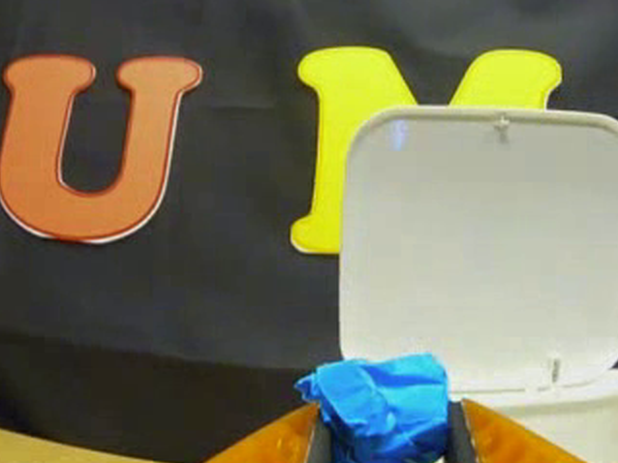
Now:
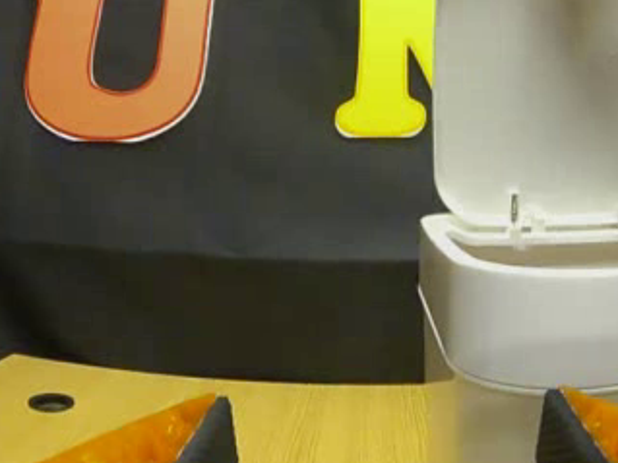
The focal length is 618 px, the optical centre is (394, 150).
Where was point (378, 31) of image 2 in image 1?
[336, 144]
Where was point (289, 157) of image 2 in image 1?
[245, 267]
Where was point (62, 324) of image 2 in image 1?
[28, 401]
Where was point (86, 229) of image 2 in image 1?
[51, 320]
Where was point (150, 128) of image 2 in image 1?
[113, 231]
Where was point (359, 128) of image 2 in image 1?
[313, 244]
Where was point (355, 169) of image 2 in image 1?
[307, 282]
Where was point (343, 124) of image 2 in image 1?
[298, 240]
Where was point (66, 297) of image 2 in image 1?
[31, 377]
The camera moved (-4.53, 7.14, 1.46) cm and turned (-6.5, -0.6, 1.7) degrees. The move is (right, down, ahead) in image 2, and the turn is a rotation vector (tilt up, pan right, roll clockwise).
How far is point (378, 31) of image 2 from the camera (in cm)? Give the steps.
In image 1: (336, 144)
Lens distortion: too large to triangulate
Estimated depth ≈ 73.8 cm
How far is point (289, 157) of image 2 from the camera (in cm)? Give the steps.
In image 1: (245, 267)
Lens distortion: too large to triangulate
Estimated depth ≈ 72.4 cm
